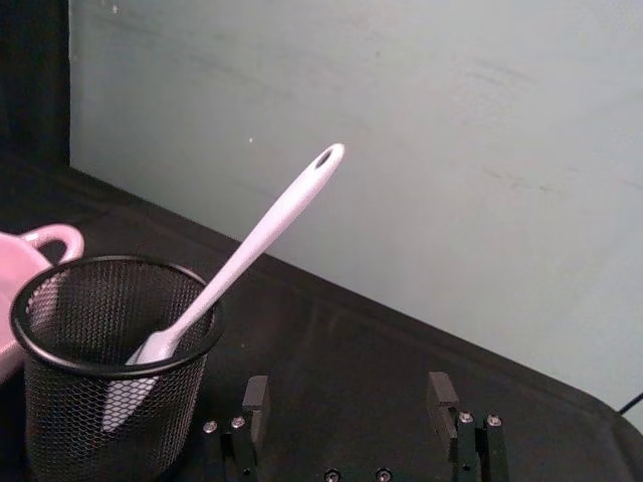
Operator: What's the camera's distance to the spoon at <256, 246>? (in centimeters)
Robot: 19.7 centimeters
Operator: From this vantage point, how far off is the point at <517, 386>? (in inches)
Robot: 15.4 inches
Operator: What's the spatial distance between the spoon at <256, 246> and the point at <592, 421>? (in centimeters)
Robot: 39.1 centimeters
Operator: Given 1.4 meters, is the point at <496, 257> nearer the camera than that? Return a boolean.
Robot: true
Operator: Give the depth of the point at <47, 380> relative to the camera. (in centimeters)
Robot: 15.7 centimeters
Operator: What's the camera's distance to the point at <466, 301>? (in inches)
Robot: 29.5 inches
